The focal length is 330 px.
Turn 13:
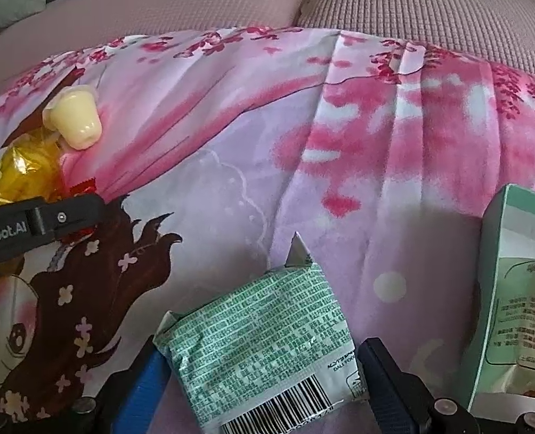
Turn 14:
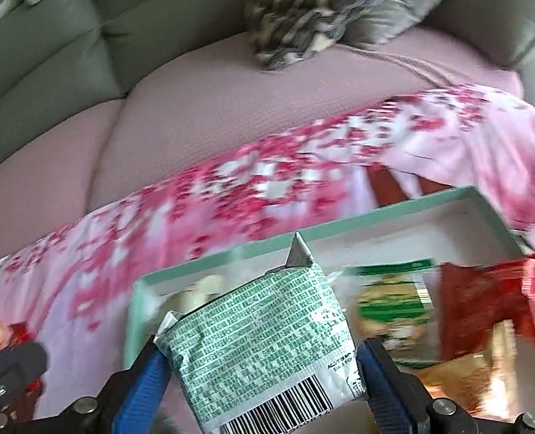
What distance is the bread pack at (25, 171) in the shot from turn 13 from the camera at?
6.4 in
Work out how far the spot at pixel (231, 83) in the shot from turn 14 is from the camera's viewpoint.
20.2 in
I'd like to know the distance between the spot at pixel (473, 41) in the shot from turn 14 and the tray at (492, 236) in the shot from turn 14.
18.4 in
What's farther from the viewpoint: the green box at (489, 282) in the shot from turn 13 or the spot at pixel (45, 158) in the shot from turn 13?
the spot at pixel (45, 158) in the shot from turn 13
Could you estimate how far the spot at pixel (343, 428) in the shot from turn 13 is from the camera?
4.1 in
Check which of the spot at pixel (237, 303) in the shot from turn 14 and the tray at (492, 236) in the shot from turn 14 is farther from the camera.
the tray at (492, 236) in the shot from turn 14
